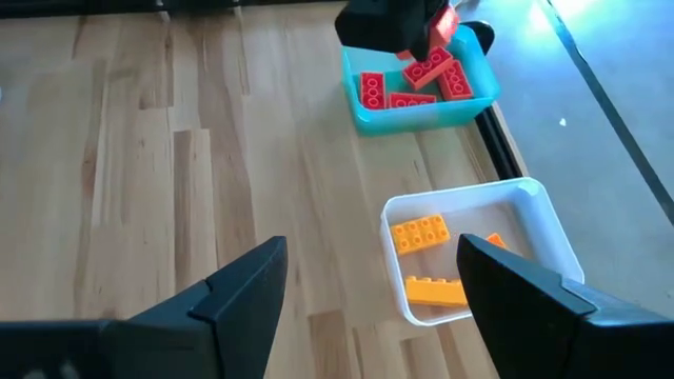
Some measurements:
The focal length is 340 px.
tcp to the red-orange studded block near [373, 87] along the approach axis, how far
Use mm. 377 millimetres
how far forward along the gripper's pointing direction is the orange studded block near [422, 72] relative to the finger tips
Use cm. 40.7 centimetres
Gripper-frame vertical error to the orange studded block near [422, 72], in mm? Up by 42 millimetres
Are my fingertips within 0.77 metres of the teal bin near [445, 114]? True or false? True
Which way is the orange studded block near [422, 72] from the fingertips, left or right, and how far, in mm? Right by 98 millimetres
